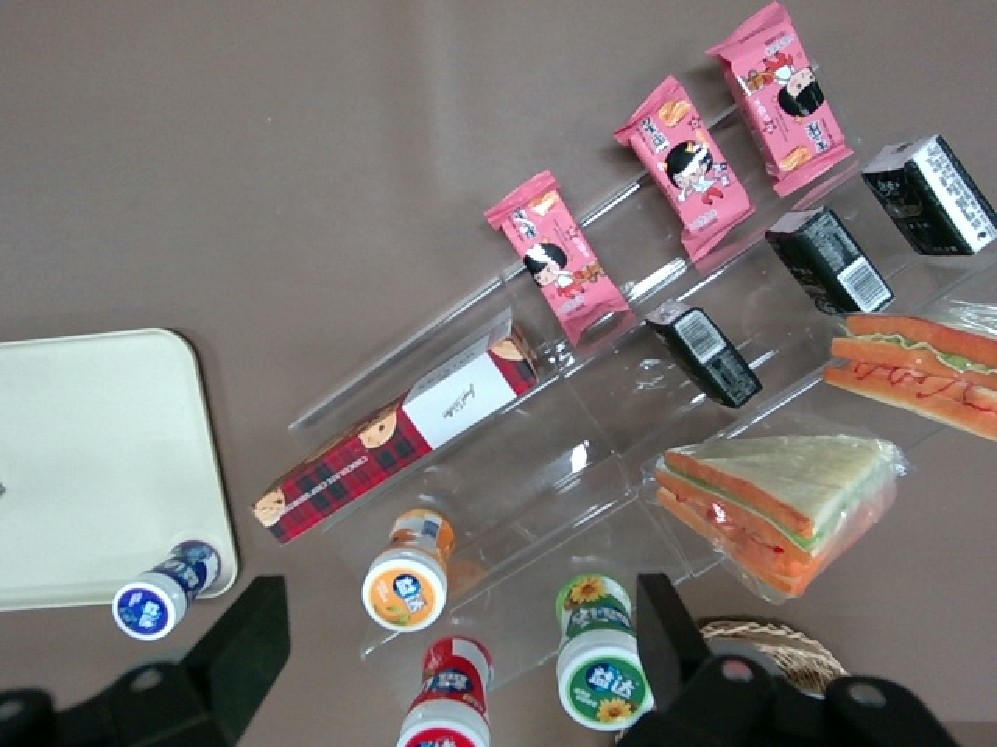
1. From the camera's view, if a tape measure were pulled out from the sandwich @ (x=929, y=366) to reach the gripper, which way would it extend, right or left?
Left
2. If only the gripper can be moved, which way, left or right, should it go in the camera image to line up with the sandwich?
Right
